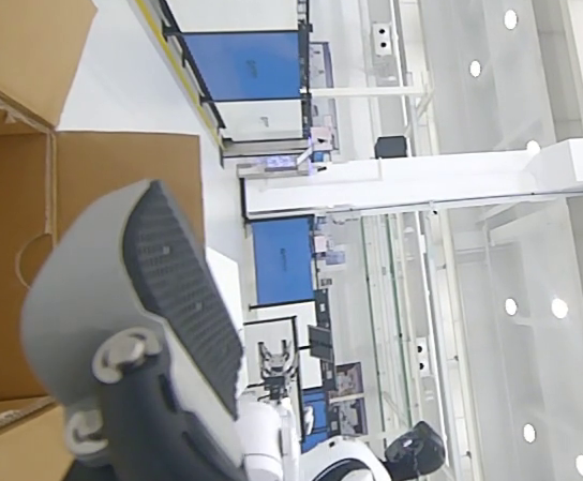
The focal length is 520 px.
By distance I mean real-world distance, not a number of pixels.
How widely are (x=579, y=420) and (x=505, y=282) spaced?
6.501 ft

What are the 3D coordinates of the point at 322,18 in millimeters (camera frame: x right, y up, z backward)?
(367, 2987, -6817)

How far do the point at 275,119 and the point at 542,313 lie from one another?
3956mm

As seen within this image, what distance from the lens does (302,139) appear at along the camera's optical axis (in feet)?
20.38

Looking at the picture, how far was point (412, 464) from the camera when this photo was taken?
2082 mm

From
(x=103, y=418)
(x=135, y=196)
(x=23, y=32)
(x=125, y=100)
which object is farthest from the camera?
(x=125, y=100)

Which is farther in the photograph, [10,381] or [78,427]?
[10,381]

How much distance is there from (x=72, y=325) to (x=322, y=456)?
6.983 ft

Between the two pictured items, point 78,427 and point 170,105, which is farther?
point 170,105

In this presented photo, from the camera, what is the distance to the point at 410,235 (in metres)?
7.47

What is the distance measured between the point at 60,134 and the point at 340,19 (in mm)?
7034

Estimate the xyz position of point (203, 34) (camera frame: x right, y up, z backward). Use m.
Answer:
(-0.674, 1.567, -4.061)

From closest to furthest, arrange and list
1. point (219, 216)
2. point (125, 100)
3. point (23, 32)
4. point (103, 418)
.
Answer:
1. point (103, 418)
2. point (23, 32)
3. point (125, 100)
4. point (219, 216)

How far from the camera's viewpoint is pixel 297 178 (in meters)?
6.59

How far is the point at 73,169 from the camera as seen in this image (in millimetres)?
511

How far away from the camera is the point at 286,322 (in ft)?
11.11

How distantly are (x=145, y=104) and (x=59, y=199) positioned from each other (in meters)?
3.30

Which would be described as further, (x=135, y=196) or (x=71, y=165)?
(x=71, y=165)

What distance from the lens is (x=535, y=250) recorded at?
5.96m

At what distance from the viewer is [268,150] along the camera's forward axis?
20.888 feet

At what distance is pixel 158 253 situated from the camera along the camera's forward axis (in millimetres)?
109

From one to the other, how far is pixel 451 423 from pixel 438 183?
3436mm

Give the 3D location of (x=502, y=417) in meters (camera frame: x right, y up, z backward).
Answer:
(2.862, -2.498, -6.838)
